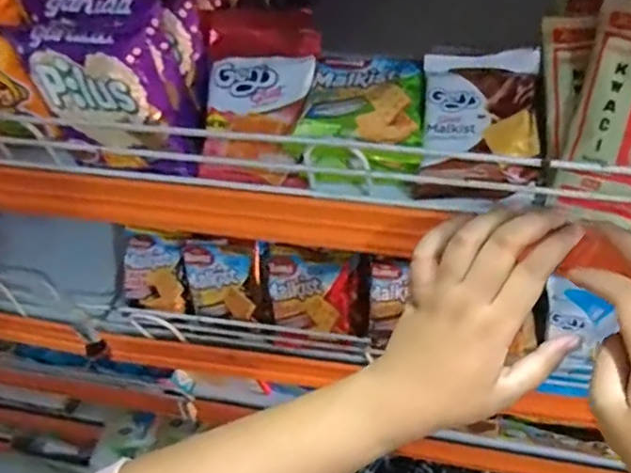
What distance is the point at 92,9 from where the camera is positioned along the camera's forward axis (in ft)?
1.412

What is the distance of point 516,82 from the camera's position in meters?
0.375

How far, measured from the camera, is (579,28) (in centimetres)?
37.0

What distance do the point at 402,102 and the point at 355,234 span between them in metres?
0.092

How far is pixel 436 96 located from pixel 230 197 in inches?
6.25

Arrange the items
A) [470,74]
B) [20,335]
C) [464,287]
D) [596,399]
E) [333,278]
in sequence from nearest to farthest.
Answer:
1. [596,399]
2. [464,287]
3. [470,74]
4. [333,278]
5. [20,335]

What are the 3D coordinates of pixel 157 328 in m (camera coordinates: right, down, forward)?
(-0.150, 0.095, 0.616)

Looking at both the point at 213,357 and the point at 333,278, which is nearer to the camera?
the point at 333,278

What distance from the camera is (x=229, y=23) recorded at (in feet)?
1.497

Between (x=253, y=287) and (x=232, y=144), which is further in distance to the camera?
(x=253, y=287)

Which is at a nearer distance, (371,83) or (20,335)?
(371,83)

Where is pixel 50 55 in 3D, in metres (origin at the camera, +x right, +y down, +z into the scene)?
(-0.153, -0.105, 0.422)

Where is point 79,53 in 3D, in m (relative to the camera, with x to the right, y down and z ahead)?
(-0.135, -0.106, 0.416)

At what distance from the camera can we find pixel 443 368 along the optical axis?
32.3cm

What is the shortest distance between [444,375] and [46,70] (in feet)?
1.027

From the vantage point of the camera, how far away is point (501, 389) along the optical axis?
322 mm

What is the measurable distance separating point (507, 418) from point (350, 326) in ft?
0.767

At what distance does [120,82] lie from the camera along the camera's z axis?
409 millimetres

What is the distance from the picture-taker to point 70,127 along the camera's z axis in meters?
0.451

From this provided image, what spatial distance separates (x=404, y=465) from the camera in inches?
33.09

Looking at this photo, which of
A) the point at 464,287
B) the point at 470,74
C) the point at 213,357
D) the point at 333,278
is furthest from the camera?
the point at 213,357

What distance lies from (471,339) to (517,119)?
145mm

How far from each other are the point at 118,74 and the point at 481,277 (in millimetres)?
253
